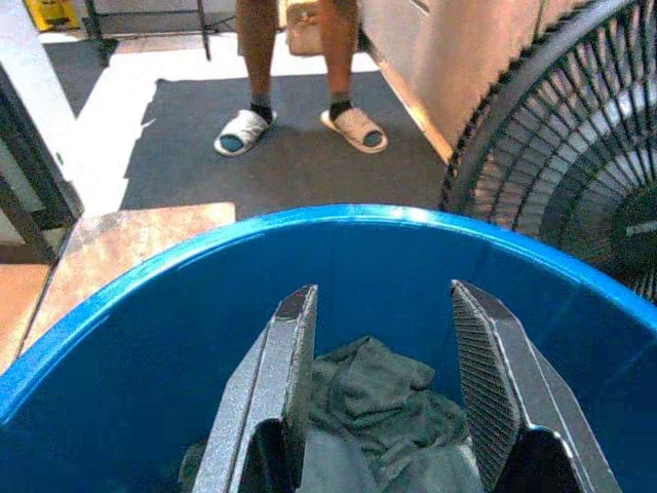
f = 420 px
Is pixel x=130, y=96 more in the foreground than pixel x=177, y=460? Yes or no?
No
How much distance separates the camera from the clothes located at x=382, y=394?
28.0 cm
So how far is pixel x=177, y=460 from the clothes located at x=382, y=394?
13.2 cm
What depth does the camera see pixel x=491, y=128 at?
27.6 cm
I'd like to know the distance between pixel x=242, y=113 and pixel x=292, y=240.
110.2 cm
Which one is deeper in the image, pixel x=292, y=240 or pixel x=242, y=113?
Pixel x=242, y=113
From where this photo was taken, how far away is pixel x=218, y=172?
113.2 cm
